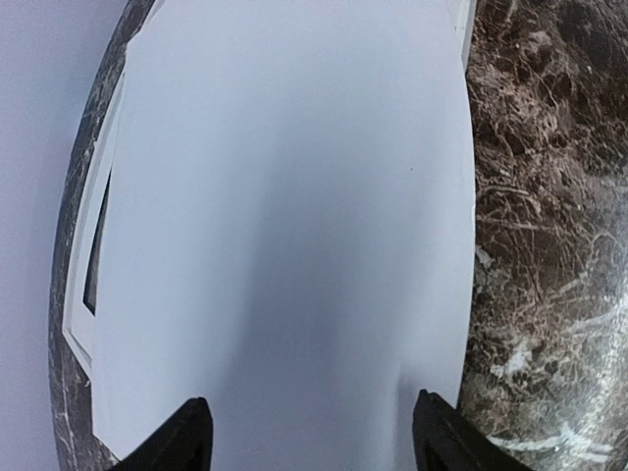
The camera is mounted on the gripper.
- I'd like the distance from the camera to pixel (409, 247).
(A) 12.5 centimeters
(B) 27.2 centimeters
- (A) 12.5 centimeters
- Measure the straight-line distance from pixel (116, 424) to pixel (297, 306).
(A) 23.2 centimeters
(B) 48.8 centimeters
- (A) 23.2 centimeters
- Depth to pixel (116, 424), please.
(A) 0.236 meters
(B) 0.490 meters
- (A) 0.236 meters
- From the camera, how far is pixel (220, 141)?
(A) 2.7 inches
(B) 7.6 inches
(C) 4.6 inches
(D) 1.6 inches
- (B) 7.6 inches
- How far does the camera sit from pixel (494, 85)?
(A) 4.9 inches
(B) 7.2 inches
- (A) 4.9 inches
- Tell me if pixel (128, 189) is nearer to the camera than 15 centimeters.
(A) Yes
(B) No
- (B) No
